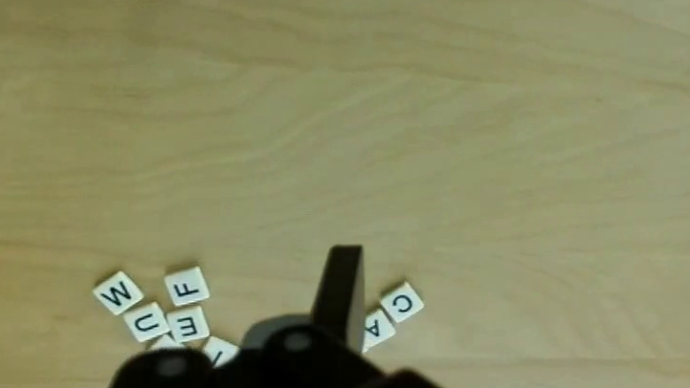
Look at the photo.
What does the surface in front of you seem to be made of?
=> light-coloured wood
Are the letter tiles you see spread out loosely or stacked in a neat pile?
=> spread out loosely
How far is the handiest letter block at (402, 302) from pixel (206, 340)? Reply in plain English.
=> Around 111 millimetres.
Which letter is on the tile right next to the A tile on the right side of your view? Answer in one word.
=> C
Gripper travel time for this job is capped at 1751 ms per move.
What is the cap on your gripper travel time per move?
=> 1751 ms
